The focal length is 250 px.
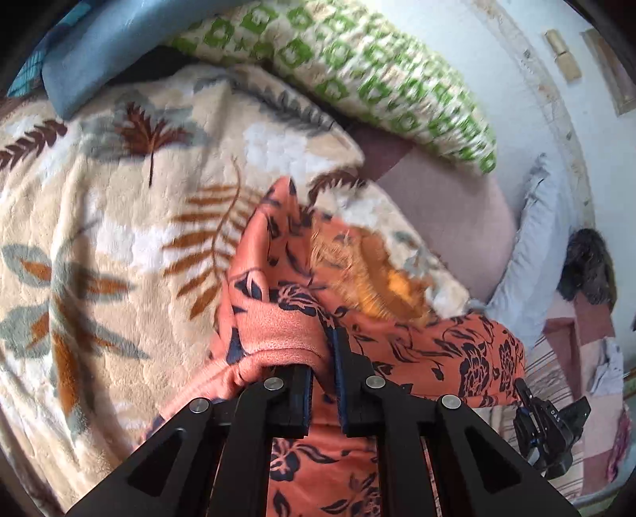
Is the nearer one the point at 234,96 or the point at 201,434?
the point at 201,434

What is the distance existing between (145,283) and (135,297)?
1.5 cm

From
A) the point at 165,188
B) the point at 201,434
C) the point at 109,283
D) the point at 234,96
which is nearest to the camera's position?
the point at 201,434

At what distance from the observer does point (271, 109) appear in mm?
316

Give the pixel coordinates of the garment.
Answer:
(278, 278)

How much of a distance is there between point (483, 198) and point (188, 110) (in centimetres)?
58.4

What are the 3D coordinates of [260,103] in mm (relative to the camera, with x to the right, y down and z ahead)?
(-88, -244, 303)

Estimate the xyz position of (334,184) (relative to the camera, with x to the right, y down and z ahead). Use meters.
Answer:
(0.022, -0.121, 0.346)

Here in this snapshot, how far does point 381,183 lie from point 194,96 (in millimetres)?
335

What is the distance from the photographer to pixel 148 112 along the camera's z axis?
0.20m

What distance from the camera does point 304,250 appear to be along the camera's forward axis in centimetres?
24.3

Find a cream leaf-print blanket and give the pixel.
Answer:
[99, 223]

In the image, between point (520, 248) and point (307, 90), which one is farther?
point (520, 248)

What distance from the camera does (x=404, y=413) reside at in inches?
2.39

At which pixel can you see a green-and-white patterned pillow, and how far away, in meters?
[358,68], 0.248 meters

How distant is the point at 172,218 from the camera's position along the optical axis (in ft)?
0.63

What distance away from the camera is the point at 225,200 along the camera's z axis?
23.6 cm

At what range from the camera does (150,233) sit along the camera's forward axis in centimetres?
17.7

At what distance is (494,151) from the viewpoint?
35.7cm

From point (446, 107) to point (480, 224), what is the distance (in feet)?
0.91
